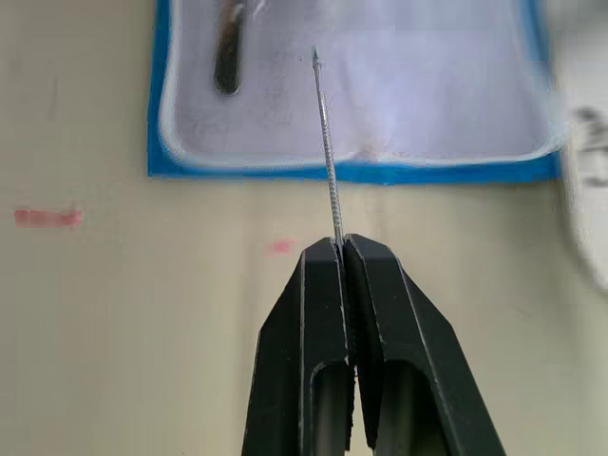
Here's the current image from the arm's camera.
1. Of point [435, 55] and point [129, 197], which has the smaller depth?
point [129, 197]
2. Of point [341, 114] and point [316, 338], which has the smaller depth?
point [316, 338]
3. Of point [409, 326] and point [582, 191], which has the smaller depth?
point [409, 326]
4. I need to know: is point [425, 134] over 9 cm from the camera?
yes
